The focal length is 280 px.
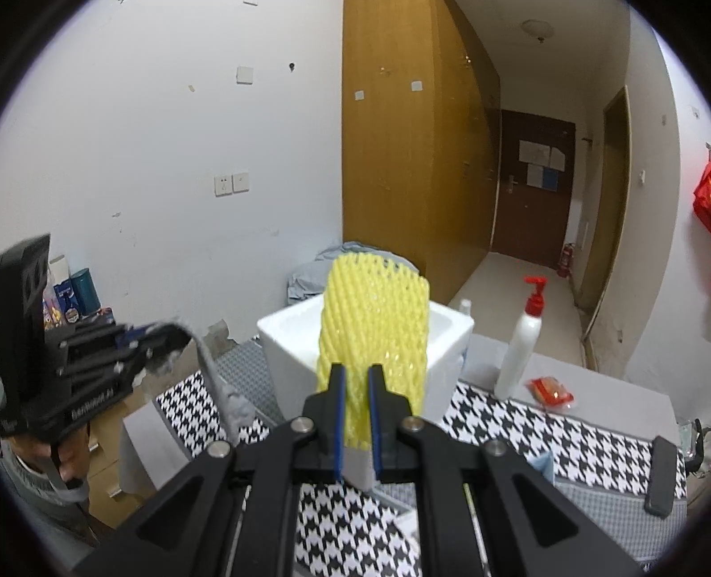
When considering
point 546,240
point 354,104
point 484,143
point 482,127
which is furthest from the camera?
point 546,240

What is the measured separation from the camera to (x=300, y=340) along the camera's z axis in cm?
31.1

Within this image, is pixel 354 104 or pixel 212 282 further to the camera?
pixel 354 104

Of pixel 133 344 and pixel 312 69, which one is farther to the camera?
pixel 312 69

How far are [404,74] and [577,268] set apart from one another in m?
2.77

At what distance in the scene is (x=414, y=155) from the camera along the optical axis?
4.253 ft

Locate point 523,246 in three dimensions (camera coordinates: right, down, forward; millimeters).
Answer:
(2315, -607, 3230)

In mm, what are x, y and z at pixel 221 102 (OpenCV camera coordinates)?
(-561, -796, 850)

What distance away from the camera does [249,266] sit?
125.1 cm

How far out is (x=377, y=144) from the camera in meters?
1.39

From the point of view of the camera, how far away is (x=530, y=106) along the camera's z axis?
2417 millimetres

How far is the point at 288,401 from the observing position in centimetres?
28.8

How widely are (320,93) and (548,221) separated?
3.21 metres

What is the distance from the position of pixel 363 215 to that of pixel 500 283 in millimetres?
1792

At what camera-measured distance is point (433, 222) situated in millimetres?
1459

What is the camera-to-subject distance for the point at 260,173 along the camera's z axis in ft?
3.76

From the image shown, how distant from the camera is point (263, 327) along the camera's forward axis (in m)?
0.27

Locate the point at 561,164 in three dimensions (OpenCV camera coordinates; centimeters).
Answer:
(263.2, -163.7, 249.0)

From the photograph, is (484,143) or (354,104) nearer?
(354,104)

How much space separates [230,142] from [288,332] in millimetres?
1063

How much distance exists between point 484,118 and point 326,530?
2901 mm

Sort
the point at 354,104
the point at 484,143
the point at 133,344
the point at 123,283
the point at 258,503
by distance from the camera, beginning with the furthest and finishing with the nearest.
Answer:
the point at 484,143, the point at 354,104, the point at 123,283, the point at 133,344, the point at 258,503

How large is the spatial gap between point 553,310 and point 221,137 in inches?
110.81
